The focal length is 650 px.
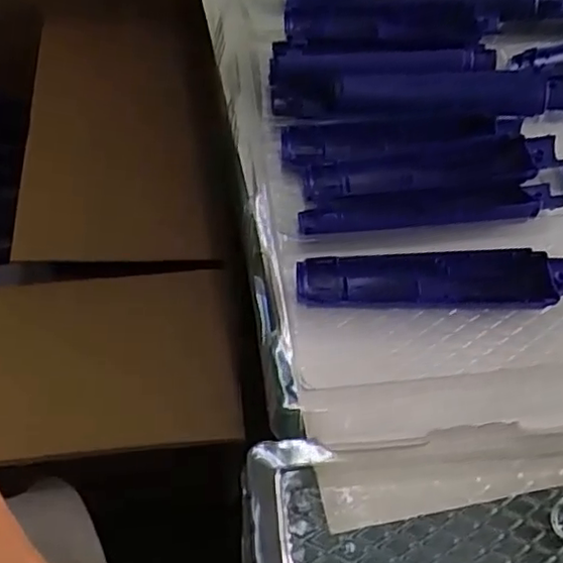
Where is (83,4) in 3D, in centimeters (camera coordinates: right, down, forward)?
(-21.6, -30.2, 71.9)

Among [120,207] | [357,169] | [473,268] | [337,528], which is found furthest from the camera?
[120,207]

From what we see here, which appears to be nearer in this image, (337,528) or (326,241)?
(337,528)

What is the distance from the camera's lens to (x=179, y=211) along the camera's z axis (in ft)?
3.27

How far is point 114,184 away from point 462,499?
0.75 meters

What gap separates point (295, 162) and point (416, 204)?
0.09 m

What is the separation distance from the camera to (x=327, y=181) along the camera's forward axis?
17.37 inches

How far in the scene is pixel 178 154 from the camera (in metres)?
0.93

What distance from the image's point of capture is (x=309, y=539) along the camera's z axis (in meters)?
0.31

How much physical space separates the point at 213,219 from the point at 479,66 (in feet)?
1.83

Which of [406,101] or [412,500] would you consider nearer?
[412,500]

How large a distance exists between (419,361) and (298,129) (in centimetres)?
18.6

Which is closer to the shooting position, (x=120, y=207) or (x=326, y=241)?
(x=326, y=241)

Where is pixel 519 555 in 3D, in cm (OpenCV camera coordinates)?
(11.4, 13.1, 31.1)

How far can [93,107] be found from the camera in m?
0.85

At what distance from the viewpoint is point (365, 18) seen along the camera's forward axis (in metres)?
0.52

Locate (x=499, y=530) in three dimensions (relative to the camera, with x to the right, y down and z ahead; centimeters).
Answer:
(10.7, 12.1, 31.7)

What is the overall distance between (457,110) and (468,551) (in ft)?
0.98

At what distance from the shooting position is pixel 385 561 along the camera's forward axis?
30.6 cm

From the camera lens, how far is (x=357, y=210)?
418 millimetres

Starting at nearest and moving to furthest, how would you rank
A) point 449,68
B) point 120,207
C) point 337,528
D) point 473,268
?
point 337,528, point 473,268, point 449,68, point 120,207

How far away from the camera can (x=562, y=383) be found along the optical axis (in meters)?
0.37

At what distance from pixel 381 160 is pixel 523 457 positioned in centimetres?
21.6
